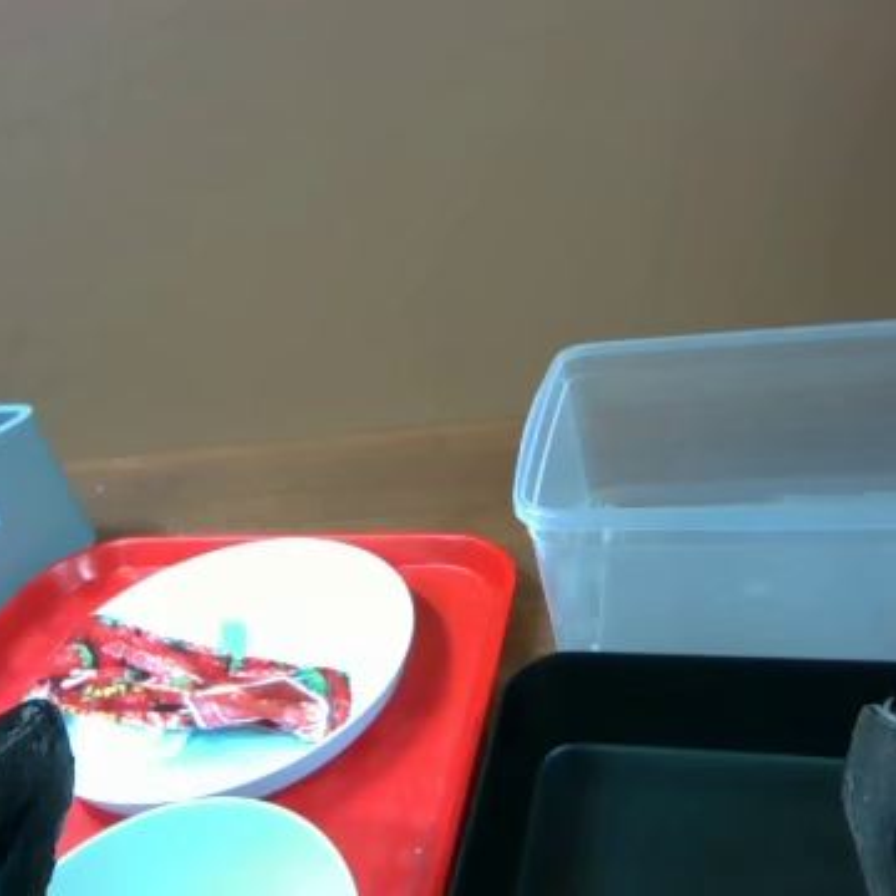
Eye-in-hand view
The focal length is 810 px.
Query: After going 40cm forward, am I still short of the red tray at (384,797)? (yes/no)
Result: No.
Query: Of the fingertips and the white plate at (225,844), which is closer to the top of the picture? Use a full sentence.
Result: The fingertips are nearer the top of the picture than the white plate at (225,844).
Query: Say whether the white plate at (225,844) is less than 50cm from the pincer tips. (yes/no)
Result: Yes.
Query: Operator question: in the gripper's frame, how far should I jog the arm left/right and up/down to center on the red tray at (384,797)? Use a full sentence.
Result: The in-plane displacement from the gripper axis to the red tray at (384,797) amounts to 3.0cm left and 18.6cm down.
